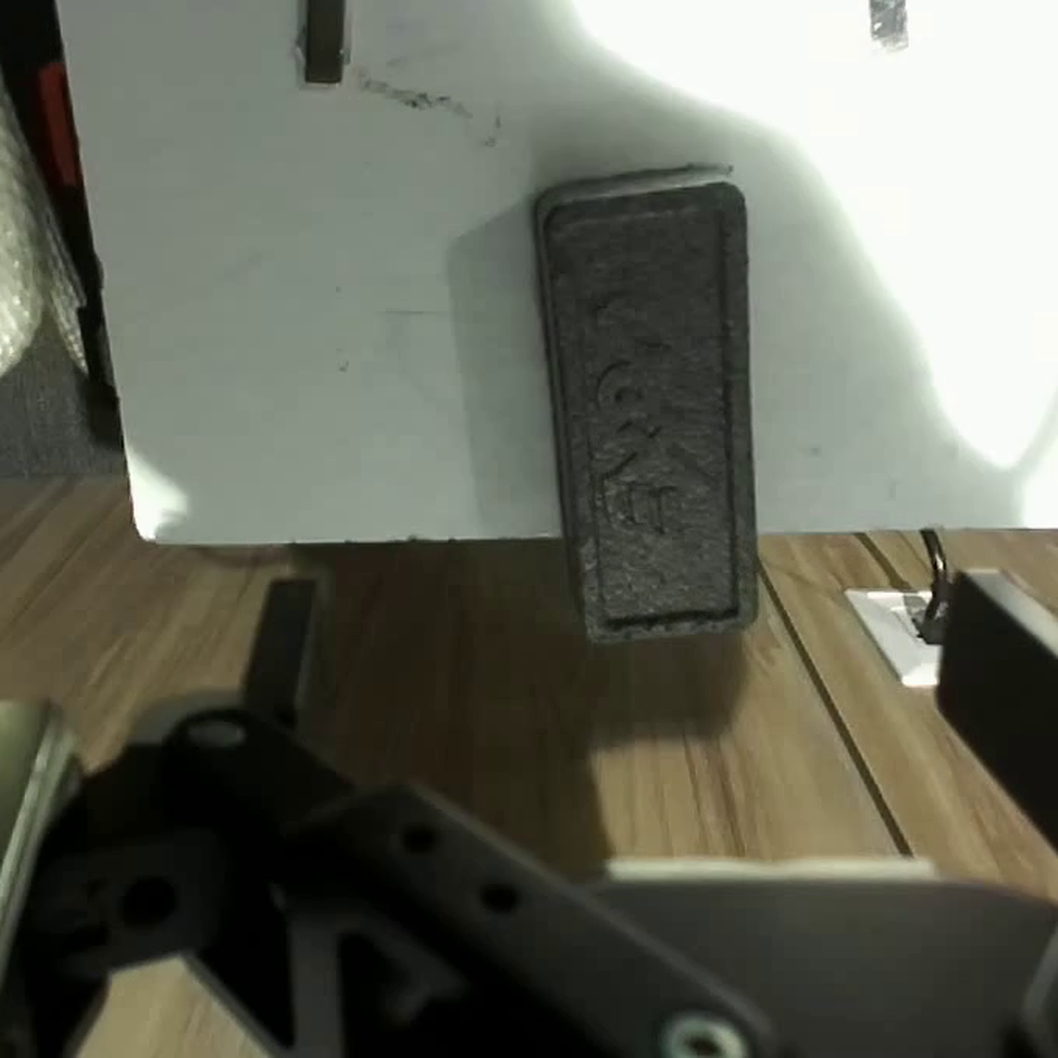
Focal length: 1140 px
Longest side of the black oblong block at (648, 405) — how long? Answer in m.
0.129 m

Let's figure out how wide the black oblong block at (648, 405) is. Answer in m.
0.053 m

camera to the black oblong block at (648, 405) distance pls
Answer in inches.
12.0 in

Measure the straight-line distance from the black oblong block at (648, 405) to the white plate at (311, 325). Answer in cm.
9.8 cm

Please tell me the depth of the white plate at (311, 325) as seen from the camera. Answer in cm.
32.6 cm

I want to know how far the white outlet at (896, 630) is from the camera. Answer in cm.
85.3 cm

